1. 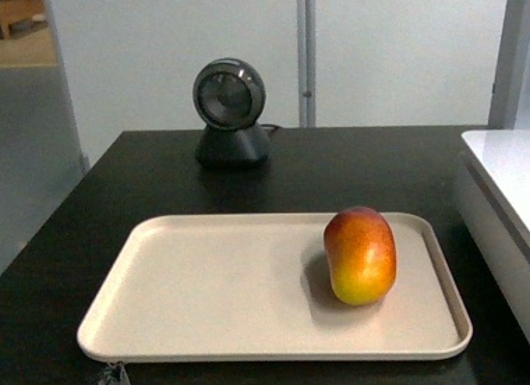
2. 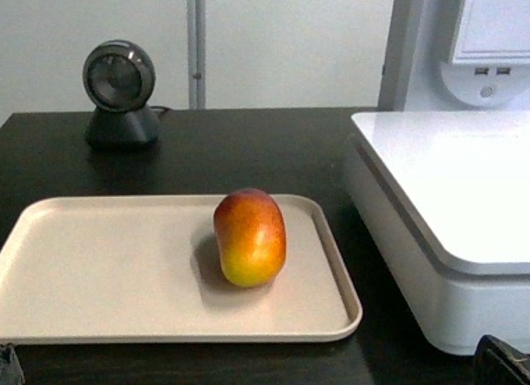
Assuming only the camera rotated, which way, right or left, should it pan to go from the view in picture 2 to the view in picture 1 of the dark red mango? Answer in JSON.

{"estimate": "left"}

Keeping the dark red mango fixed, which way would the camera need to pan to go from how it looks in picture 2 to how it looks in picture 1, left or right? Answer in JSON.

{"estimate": "left"}

